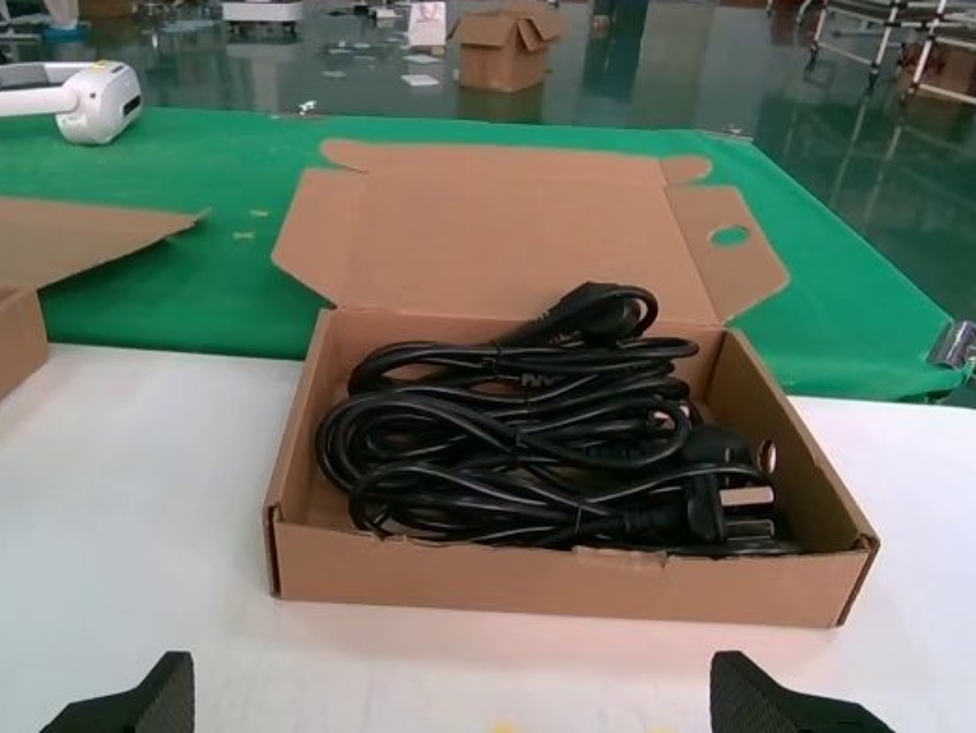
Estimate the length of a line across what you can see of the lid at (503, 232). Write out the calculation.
Real span ≈ 32.2 cm
Edge pixels: (285, 221), (771, 246)
Span in pixels = √((771 - 285)² + (246 - 221)²) = 487 px
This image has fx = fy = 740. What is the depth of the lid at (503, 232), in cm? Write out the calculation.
Distance from the camera = focal length · real span / span in pixels = 740 · 32.2 / 487 = 48.9 cm
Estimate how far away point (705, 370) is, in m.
0.44
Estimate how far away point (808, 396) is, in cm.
46.6
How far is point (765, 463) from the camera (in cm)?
37.4
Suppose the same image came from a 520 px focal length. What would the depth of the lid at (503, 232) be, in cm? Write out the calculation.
Distance from the camera = focal length · real span / span in pixels = 520 · 32.2 / 487 = 34.4 cm
